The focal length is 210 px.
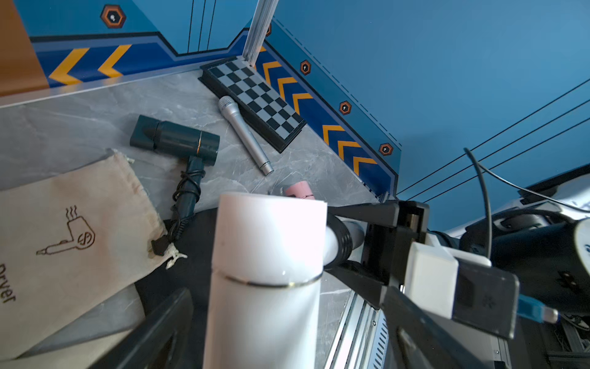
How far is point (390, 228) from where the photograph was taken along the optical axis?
0.20m

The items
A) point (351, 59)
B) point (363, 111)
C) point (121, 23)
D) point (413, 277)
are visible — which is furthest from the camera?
point (363, 111)

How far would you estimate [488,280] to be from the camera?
0.11 m

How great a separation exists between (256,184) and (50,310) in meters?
0.37

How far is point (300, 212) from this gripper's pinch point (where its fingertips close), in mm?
37

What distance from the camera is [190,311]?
3.75 inches

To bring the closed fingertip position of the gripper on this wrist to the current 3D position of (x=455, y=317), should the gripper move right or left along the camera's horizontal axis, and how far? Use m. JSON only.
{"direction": "right", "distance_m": 0.089}

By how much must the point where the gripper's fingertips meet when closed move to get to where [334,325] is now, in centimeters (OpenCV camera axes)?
(9.7, 23.8, 34.6)

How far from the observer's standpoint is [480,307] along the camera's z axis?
0.348 ft

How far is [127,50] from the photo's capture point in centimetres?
48.2

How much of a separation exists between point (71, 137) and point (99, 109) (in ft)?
0.27

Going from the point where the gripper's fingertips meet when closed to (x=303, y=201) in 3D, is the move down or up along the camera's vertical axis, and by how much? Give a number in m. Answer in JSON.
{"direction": "up", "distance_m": 0.041}

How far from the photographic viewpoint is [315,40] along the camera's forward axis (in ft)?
2.23

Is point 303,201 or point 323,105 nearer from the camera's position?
point 303,201

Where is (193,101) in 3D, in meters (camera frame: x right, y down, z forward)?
(-0.254, -0.199, 0.554)

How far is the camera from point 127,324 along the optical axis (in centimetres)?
29.5

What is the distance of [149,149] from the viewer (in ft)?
1.33

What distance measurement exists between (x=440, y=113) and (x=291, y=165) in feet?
1.48

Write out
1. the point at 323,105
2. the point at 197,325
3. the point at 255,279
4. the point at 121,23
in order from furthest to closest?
the point at 323,105 > the point at 121,23 > the point at 197,325 > the point at 255,279

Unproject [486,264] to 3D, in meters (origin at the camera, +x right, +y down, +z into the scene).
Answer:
(0.111, 0.043, 0.115)

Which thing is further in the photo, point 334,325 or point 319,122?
point 319,122

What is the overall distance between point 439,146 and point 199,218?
69.6 cm

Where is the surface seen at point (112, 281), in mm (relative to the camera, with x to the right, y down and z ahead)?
(-261, 139, 306)

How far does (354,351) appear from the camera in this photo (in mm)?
437

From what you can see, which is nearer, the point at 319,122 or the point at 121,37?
the point at 121,37

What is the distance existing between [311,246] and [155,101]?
21.94 inches

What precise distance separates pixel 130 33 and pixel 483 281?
0.68 metres
